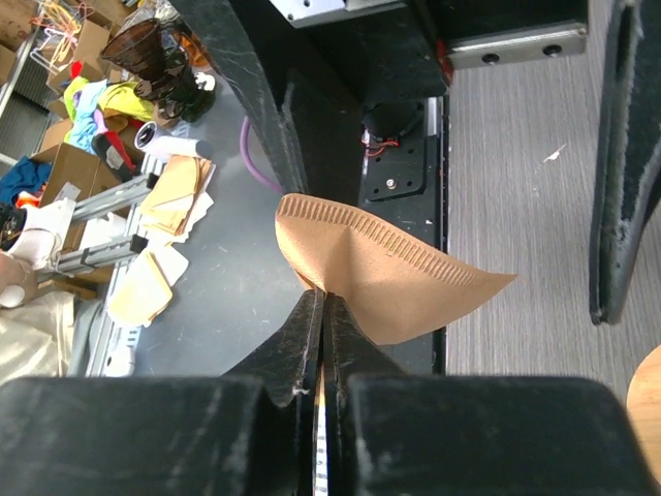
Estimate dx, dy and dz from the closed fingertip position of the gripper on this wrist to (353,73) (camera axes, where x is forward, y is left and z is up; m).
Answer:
(0.018, -0.011, 0.083)

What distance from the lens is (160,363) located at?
62.8 centimetres

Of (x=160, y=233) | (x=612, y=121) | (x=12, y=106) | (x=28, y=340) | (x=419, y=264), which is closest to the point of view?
(x=612, y=121)

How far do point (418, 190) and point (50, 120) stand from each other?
3.752 metres

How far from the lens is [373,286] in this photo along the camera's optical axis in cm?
14.7

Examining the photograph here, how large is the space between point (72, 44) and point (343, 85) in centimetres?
345.3

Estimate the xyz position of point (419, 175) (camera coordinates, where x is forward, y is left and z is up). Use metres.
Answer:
(0.469, -0.094, 0.076)

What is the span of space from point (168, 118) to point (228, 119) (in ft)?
0.361

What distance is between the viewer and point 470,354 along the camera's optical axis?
0.386 metres

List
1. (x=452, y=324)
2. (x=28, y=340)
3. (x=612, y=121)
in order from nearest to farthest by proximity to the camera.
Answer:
(x=612, y=121), (x=452, y=324), (x=28, y=340)

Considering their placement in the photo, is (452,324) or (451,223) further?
(451,223)

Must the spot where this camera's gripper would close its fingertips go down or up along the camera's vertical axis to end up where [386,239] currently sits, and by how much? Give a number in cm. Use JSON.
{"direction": "up", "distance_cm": 2.0}

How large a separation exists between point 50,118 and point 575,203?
12.813 feet

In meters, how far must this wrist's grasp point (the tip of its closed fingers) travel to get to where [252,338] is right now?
0.412

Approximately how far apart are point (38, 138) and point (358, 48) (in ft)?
12.873

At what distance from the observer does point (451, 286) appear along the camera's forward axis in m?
0.150

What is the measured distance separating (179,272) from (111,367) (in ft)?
0.595

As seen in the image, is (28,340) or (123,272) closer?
(123,272)

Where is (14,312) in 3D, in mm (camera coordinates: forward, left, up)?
(845, 602, -123)

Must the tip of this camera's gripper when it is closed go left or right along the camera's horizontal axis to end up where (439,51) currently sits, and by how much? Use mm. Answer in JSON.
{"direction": "right", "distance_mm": 40}

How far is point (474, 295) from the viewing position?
0.155m

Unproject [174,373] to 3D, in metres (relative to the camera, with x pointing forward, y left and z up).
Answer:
(0.604, 0.212, -0.170)

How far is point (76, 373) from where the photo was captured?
0.795 m

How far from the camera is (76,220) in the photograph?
0.895 metres

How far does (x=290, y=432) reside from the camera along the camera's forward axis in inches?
1.86

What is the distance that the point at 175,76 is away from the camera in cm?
73.1

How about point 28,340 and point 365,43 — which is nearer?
point 365,43
